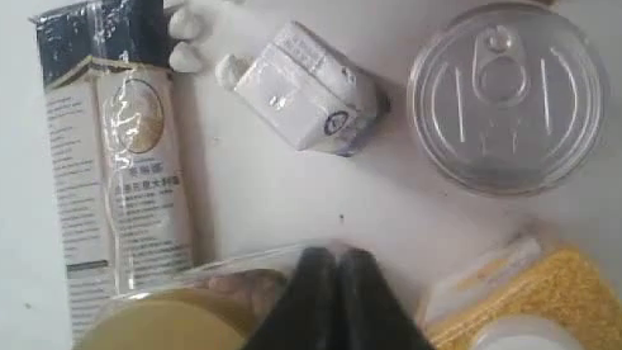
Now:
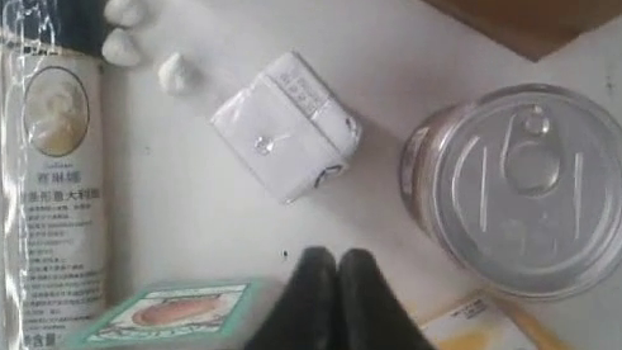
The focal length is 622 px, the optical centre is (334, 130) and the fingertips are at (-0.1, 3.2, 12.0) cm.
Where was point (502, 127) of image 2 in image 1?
[469, 49]
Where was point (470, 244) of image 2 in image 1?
[452, 155]
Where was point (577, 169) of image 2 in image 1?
[543, 73]
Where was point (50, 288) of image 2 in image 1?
[147, 262]
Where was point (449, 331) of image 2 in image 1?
[484, 261]
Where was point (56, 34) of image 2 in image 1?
[130, 53]
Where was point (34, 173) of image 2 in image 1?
[126, 168]
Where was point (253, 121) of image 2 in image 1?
[267, 84]
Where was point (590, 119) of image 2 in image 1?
[548, 26]
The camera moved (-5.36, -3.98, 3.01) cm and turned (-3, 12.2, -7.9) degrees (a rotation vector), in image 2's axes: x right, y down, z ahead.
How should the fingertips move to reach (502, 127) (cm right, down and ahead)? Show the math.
In image 1: (469, 49)
Lens distortion: small
Corrected for the turn = (469, 49) rotated by (3, -12.2, 7.9) degrees = (347, 28)
Shift in x = 347 - 502 = -155 px
Pixels from centre = 347 - 334 = 13 px
Depth = (focal length * move right - pixels from centre * move ahead) / shift = (622 * (-5.36) - 13 * 3.01) / (-155) = (-3333.92 - 39.13) / (-155) = -3373.05 / (-155) = 21.8 cm
Right of the camera = (x - centre x) * depth / focal length = (502 - 334) * 21.8 / 622 = 5.9 cm
Down from the camera = (y - centre y) * depth / focal length = (127 - 130) * 21.8 / 622 = -0.1 cm
From the fingertips = (right, down, depth) - fingertips = (5.9, -0.1, 21.8) - (-0.1, 3.2, 12.0) = (6.0, -3.3, 9.8) cm
Would closing now pinch that exact spot? no
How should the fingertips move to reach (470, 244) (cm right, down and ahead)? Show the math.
In image 1: (452, 155)
Lens distortion: small
Corrected for the turn = (452, 155) rotated by (3, -12.2, 7.9) degrees = (316, 129)
Shift in x = 316 - 470 = -154 px
Pixels from centre = 316 - 334 = -18 px
Depth = (focal length * move right - pixels from centre * move ahead) / shift = (622 * (-5.36) - (-18) * 3.01) / (-154) = (-3333.92 - (-54.18)) / (-154) = -3279.74 / (-154) = 21.3 cm
Right of the camera = (x - centre x) * depth / focal length = (470 - 334) * 21.3 / 622 = 4.7 cm
Down from the camera = (y - centre y) * depth / focal length = (244 - 130) * 21.3 / 622 = 3.9 cm
From the fingertips = (right, down, depth) - fingertips = (4.7, 3.9, 21.3) - (-0.1, 3.2, 12.0) = (4.8, 0.7, 9.3) cm
Would closing now pinch that exact spot? no
